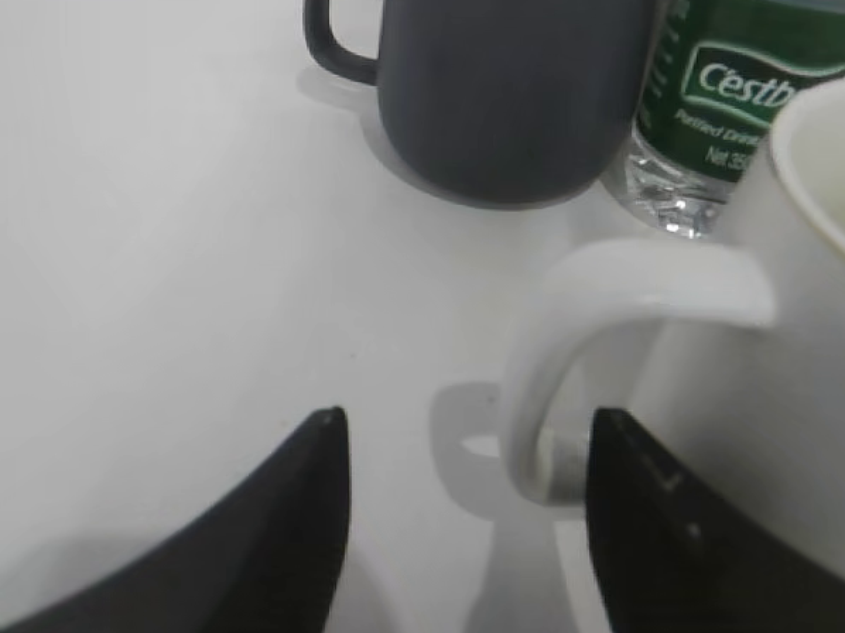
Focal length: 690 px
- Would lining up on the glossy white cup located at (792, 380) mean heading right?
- Yes.
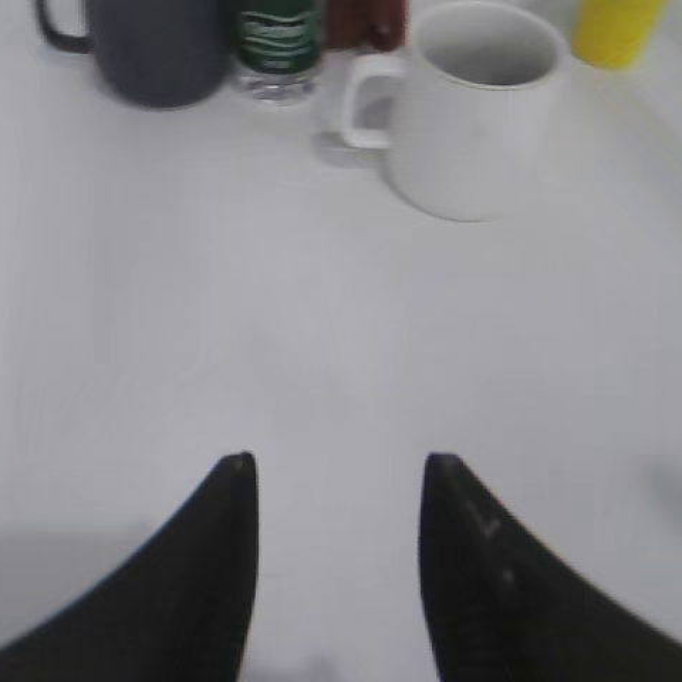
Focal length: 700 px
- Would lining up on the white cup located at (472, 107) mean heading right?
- Yes.
